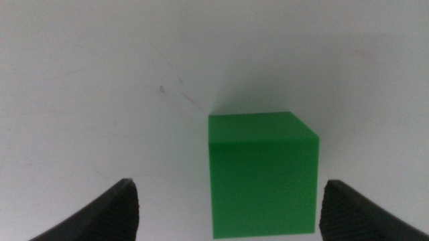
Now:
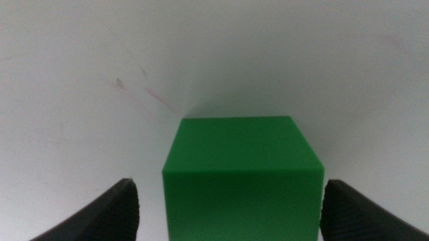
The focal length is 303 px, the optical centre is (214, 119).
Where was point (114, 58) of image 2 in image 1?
[158, 70]
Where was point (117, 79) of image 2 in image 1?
[160, 86]
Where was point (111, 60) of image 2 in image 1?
[156, 71]
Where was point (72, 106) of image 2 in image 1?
[124, 107]
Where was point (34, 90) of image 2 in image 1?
[94, 95]
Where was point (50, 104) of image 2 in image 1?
[106, 106]
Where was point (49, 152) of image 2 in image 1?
[103, 145]
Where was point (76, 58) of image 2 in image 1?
[129, 70]
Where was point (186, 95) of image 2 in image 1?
[212, 97]
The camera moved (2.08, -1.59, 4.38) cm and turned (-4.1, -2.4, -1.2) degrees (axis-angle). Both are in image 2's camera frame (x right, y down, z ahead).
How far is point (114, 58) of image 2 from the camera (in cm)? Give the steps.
In image 1: (158, 70)
Lens distortion: small
With the camera's turn undone = (158, 70) rotated by (4.1, 2.4, 1.2) degrees = (172, 47)
Parallax in x = 172 - 114 = 58 px
Pixels from centre = 172 - 214 = -42 px
Depth = (focal length * move right - pixels from centre * move ahead) / parallax = (303 * 2.08 - (-42) * 4.38) / 58 = (630.24 - (-183.96)) / 58 = 814.2 / 58 = 14.0 cm
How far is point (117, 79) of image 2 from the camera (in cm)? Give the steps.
In image 1: (160, 86)
Lens distortion: small
With the camera's turn undone = (160, 86) rotated by (4.1, 2.4, 1.2) degrees = (173, 63)
Parallax in x = 173 - 117 = 56 px
Pixels from centre = 173 - 214 = -41 px
Depth = (focal length * move right - pixels from centre * move ahead) / parallax = (303 * 2.08 - (-41) * 4.38) / 56 = (630.24 - (-179.58)) / 56 = 809.82 / 56 = 14.5 cm
